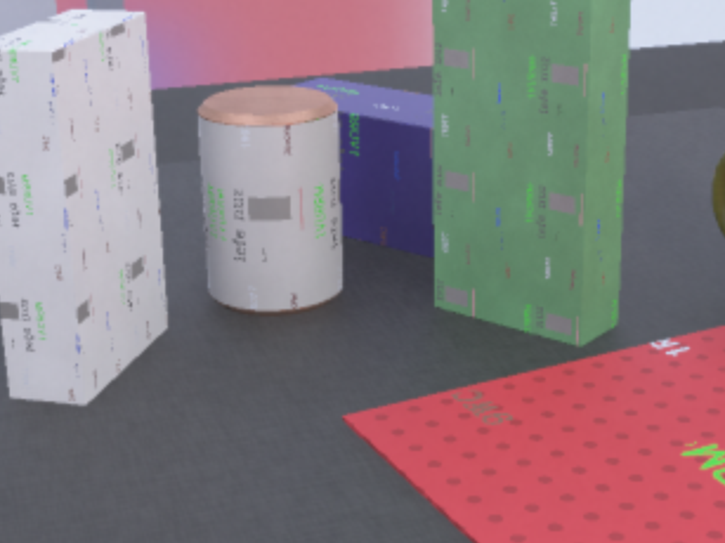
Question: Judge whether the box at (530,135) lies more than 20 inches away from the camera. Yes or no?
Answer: yes

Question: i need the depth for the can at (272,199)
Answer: 28.5 inches, roughly.

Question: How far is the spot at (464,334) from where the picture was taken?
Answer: It's 28.4 inches away.

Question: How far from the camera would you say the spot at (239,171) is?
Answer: 28.4 inches.

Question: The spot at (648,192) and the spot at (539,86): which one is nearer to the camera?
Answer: Going with the spot at (539,86).

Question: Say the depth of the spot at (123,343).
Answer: 27.1 inches, roughly.

